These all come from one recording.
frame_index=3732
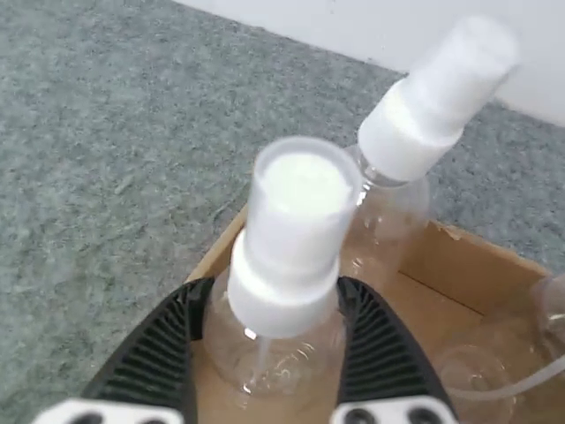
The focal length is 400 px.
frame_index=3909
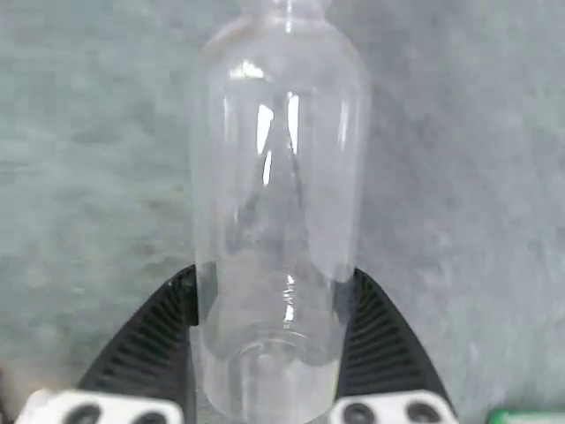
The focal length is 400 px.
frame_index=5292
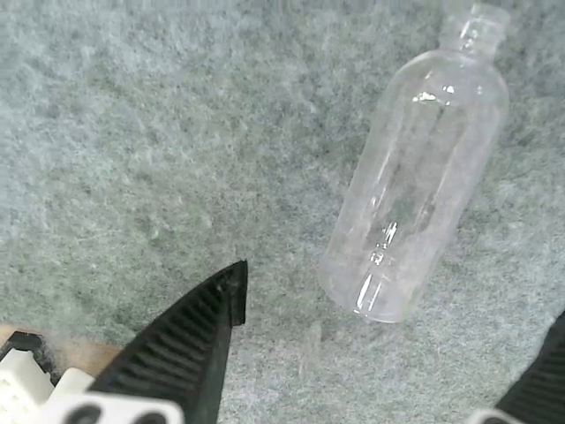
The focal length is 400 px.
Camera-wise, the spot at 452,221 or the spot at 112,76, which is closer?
The spot at 112,76 sits closer.
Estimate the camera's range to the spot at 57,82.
Around 156 mm.
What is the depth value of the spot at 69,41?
I'd say 151 mm.
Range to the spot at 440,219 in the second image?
Estimated at 229 mm.
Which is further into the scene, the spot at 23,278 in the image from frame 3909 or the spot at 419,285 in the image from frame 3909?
The spot at 419,285 in the image from frame 3909, I'd say.
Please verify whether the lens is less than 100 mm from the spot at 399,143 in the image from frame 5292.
No
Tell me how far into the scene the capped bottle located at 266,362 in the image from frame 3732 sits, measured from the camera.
Roughly 127 mm from the viewpoint.
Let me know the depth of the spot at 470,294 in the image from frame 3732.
The depth is 260 mm.
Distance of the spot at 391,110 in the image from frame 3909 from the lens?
210 mm.
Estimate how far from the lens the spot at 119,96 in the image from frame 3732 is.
Around 342 mm.
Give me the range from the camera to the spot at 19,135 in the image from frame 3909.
Close to 172 mm.
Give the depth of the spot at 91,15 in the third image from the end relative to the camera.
It's roughly 400 mm from the lens.
